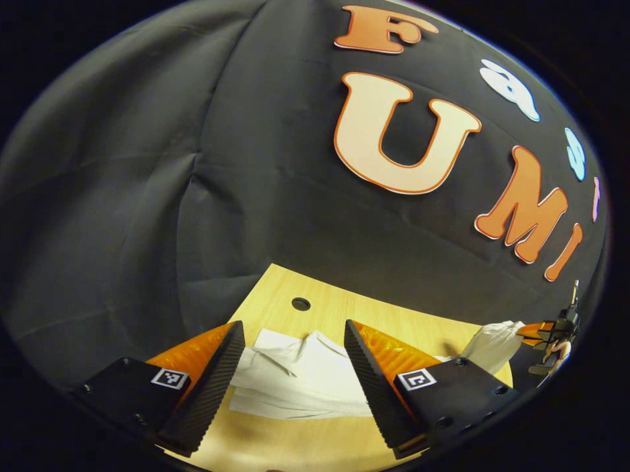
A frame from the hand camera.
**Determine whether point (x=195, y=223) or point (x=421, y=147) is closer to the camera. Tell me briefly.**
Point (x=421, y=147) is nearer.

**Tell me the distance from the viewpoint to point (x=460, y=261). Answer in inches. Tell me briefly.**
Maybe 20.6 in.

**How far does point (x=344, y=361) lie from the point of view of this shot (inches)? Tell me briefly.**
About 16.2 in from the camera.

**Guess how far point (x=449, y=163) is from the lens. Answer in inches. Tell me briefly.**
That's 14.9 in.

**Point (x=230, y=95) is how far from the camera (inches)? Tell me briefly.**
Depth: 13.1 in.

**How far back from the lens is point (x=321, y=298) (inches)? Tell me briefly.**
The camera is 23.9 in from point (x=321, y=298).

